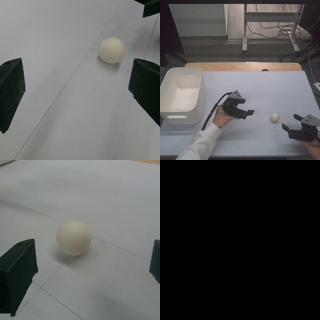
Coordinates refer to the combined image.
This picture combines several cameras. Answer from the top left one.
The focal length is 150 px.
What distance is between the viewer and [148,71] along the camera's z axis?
93mm

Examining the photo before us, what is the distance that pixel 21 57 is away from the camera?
20.4 centimetres

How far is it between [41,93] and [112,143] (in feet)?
0.348

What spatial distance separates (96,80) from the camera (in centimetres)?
21.9

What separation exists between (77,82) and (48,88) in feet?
0.135

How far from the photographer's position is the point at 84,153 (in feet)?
0.522

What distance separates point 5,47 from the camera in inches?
8.10

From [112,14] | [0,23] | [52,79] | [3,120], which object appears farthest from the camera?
[112,14]

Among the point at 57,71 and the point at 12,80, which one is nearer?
the point at 12,80

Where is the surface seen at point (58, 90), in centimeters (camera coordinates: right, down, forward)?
(-2.9, 1.4, 19.2)

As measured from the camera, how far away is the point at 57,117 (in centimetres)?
17.2

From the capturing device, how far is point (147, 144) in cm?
18.6

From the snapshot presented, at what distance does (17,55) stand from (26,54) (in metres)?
0.013

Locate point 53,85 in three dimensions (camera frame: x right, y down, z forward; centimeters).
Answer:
(-3.6, 0.8, 19.4)

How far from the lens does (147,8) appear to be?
0.848 feet

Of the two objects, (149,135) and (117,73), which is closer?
(149,135)
